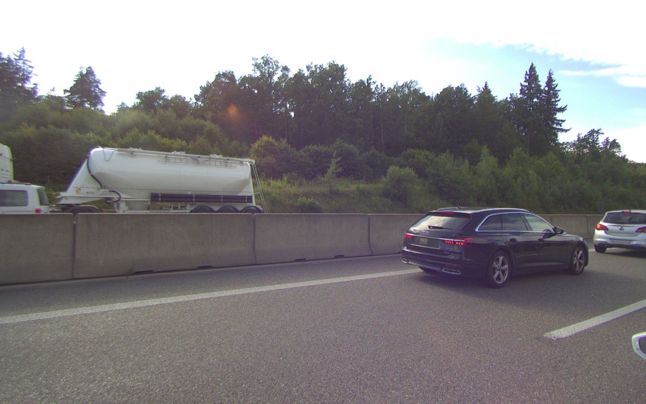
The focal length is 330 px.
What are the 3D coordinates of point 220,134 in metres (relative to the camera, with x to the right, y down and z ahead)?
(-18.88, -11.90, 61.50)

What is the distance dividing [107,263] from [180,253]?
1.32m

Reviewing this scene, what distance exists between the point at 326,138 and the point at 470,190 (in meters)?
31.7

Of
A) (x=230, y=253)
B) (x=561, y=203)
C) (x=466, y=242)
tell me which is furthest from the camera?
(x=561, y=203)

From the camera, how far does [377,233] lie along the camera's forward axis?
394 inches

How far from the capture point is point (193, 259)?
7202 millimetres

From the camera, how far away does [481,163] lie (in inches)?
1978

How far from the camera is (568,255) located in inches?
294

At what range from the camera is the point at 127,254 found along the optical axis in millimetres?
6628

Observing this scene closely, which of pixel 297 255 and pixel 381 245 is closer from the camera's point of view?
pixel 297 255

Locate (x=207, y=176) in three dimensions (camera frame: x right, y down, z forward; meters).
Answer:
(-6.03, -1.31, 17.50)

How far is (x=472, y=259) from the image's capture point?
5860 mm

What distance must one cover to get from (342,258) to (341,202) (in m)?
26.6

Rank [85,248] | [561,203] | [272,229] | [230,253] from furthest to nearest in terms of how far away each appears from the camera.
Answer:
[561,203] > [272,229] > [230,253] > [85,248]

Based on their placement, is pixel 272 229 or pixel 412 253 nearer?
pixel 412 253

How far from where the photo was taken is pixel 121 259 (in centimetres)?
658

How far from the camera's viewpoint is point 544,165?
6705cm

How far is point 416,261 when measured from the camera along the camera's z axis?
6.41 m

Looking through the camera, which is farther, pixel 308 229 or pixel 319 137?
pixel 319 137

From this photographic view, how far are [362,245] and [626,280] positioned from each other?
19.1 feet

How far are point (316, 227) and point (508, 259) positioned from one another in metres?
4.56

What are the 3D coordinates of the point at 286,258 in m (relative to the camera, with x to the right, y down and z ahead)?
(-0.90, 1.34, 8.27)

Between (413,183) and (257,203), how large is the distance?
26391 millimetres
